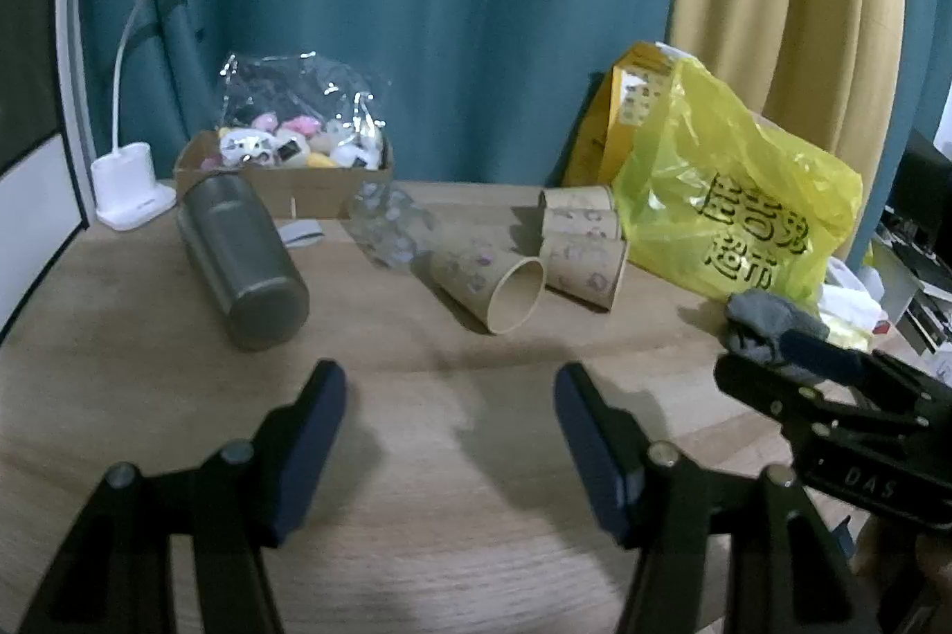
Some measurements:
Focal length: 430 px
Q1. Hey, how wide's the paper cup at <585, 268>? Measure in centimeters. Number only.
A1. 5.7

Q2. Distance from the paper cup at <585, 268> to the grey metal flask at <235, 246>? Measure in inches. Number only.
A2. 11.7

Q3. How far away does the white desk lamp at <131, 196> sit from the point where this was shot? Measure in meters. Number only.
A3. 0.409

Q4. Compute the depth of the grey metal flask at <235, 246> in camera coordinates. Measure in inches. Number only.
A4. 11.2

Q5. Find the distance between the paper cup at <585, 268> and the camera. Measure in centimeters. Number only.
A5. 37.4

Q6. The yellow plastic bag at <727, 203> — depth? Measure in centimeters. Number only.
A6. 41.9

